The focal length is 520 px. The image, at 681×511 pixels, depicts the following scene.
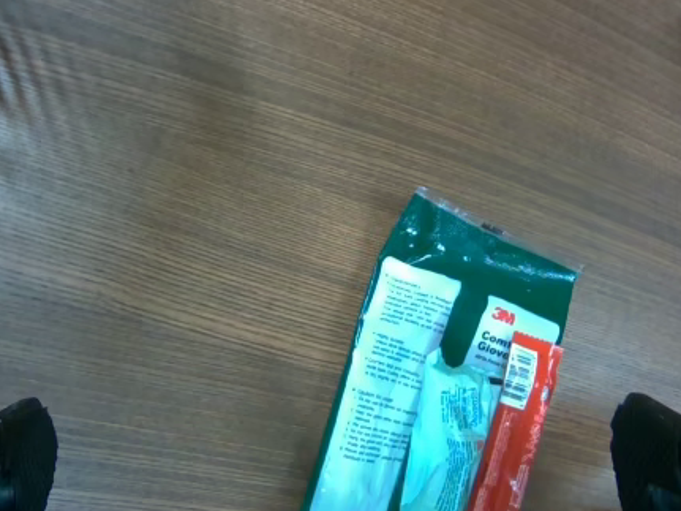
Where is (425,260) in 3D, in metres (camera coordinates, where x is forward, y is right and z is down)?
(0.309, 0.051, 0.003)

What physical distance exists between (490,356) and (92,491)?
0.23 meters

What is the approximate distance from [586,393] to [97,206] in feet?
1.08

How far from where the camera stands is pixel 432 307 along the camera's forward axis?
12.03 inches

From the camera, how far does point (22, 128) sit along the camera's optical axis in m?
0.27

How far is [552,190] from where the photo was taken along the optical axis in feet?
1.15

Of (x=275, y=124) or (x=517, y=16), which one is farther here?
(x=517, y=16)

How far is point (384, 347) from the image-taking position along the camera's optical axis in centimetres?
29.6

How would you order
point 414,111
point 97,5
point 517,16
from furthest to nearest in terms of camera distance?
point 517,16, point 414,111, point 97,5

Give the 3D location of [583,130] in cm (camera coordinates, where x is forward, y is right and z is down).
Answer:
(35.8, 17.2, -8.8)

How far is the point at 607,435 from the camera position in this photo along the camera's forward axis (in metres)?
0.35

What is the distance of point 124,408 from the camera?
27.2 centimetres

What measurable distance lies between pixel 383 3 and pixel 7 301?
27.5 centimetres

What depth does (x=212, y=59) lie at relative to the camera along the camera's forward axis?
0.29m

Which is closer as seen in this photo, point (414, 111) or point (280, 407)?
point (280, 407)

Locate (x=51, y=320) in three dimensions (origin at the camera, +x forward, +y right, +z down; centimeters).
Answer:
(26.4, -14.8, 3.3)

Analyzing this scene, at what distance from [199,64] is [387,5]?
0.12 metres

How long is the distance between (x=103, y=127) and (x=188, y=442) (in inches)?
6.92

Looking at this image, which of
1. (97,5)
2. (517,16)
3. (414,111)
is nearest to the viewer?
(97,5)

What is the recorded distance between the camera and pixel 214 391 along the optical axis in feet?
0.93

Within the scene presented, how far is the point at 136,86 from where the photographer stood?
0.28 metres

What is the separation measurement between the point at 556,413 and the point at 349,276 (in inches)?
6.73

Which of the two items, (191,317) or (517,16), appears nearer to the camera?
(191,317)
